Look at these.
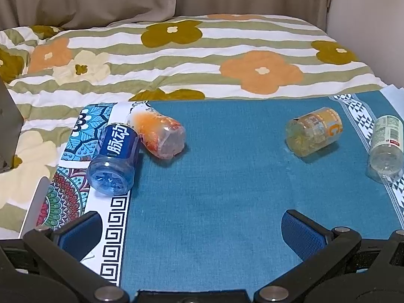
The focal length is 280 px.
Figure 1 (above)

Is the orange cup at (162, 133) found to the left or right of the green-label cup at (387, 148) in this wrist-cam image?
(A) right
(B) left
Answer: B
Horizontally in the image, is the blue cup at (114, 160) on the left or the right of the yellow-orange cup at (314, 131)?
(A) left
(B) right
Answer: A
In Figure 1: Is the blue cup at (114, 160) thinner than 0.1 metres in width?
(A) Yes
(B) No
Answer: A
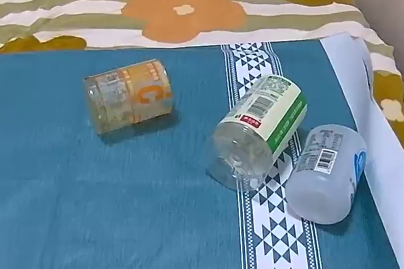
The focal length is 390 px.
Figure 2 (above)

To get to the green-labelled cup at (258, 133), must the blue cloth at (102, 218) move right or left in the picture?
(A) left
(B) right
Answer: B
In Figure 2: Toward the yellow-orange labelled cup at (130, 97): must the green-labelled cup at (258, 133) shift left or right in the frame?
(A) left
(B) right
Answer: A
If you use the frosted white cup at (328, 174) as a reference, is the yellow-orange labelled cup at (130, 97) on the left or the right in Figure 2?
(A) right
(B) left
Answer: B
